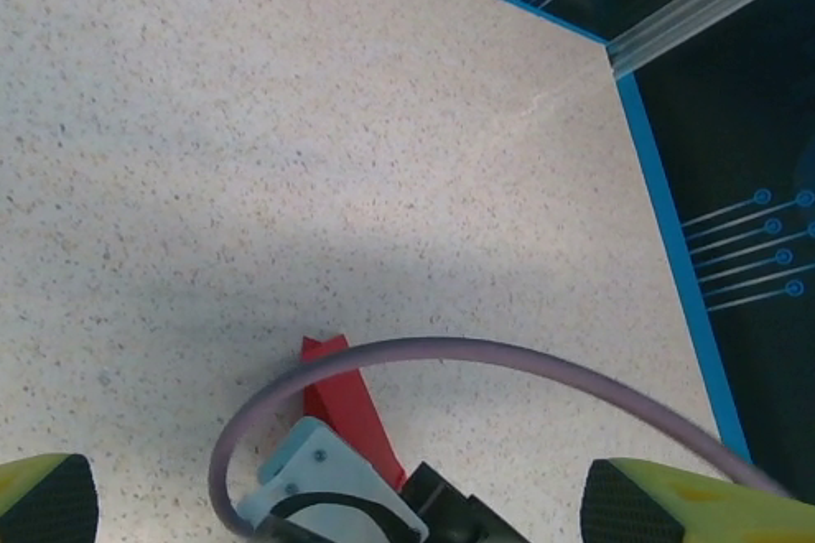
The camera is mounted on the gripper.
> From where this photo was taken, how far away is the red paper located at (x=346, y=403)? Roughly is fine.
roughly 16 inches
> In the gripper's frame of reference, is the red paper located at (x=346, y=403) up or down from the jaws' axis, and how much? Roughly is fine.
down: 7 inches
